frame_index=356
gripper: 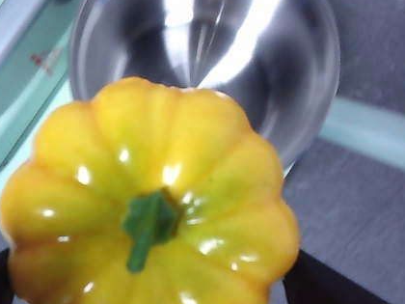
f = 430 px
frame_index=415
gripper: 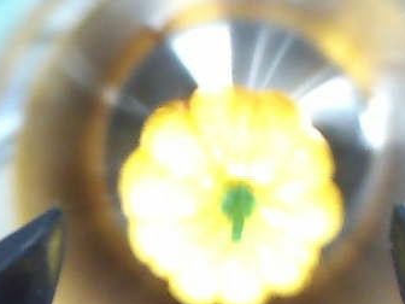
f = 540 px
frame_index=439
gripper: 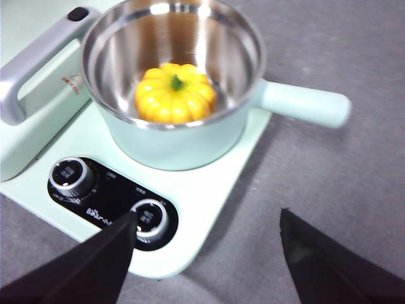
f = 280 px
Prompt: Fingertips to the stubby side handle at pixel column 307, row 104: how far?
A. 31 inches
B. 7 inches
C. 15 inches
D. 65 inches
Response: B

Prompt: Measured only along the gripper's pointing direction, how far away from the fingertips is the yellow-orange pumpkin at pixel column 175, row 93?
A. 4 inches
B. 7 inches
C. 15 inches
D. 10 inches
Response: B

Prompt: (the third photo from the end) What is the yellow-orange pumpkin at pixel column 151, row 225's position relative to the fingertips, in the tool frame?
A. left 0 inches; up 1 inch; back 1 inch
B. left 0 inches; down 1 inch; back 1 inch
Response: A

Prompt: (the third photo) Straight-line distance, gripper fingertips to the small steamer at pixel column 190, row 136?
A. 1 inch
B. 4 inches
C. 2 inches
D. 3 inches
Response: B

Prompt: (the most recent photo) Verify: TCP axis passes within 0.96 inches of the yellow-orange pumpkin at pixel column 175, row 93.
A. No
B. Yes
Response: A

